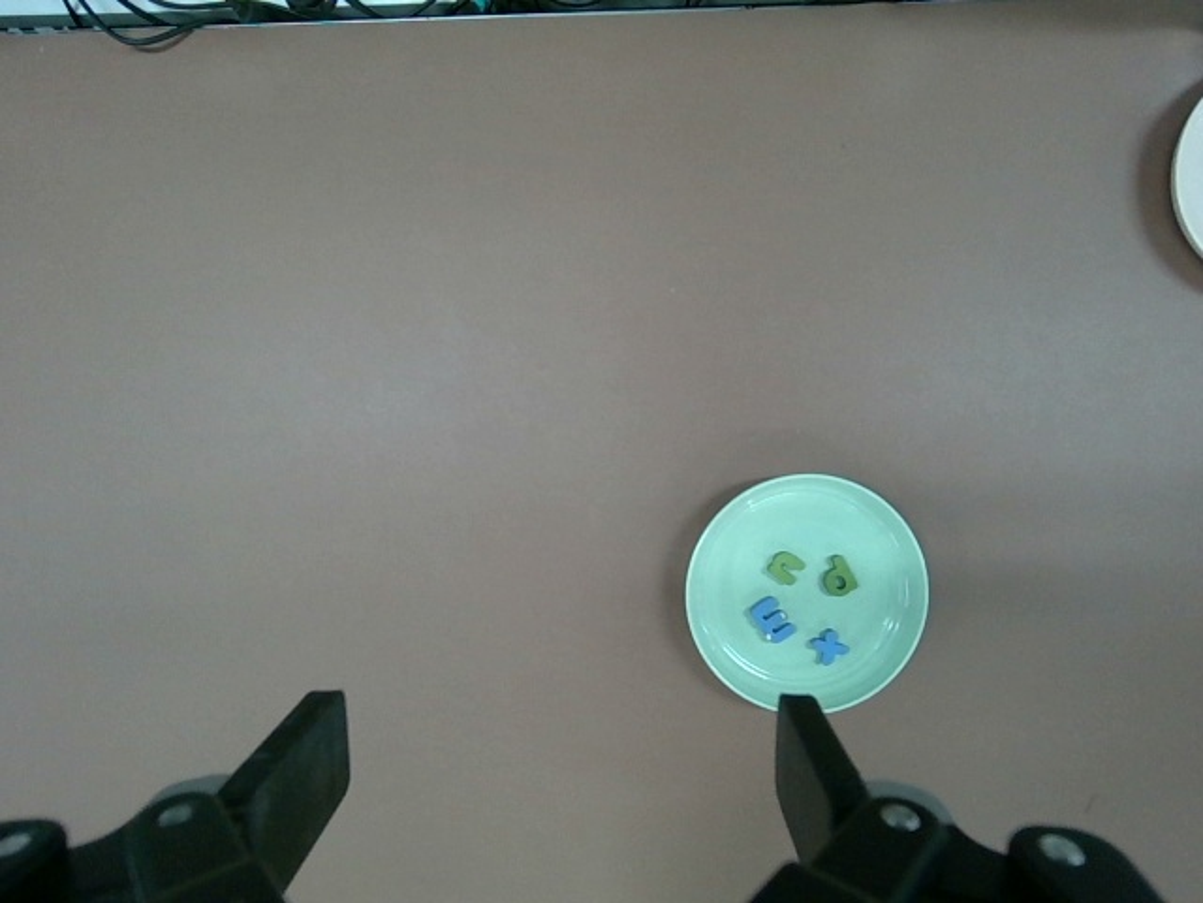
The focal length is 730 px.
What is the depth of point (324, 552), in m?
0.63
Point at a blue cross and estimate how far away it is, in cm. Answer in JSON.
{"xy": [824, 644], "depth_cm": 61.3}
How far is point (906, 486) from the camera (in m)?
0.62
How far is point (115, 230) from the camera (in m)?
0.62
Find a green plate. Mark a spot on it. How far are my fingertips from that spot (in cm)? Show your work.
Where the fingertips would meet: pixel (561, 735), depth: about 16.4 cm
Green plate: pixel (765, 649), depth: about 61.9 cm
Forward = object depth - fingertip depth = 61.9 - 16.4 = 45.5 cm
Right of the fingertips: about 14.5 cm
Down from the fingertips: about 10.0 cm
Straight-line distance = sqrt(forward^2 + right^2 + down^2) = sqrt(45.5^2 + 14.5^2 + 10.0^2) = 48.8 cm
